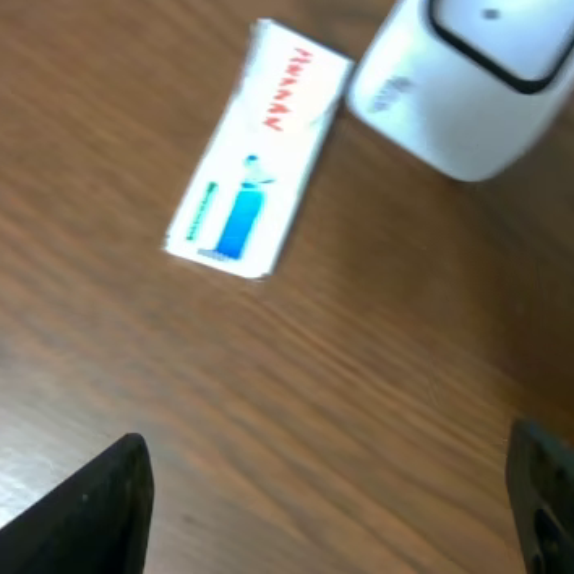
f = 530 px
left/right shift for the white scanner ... right by 72 mm
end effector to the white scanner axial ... 188 mm
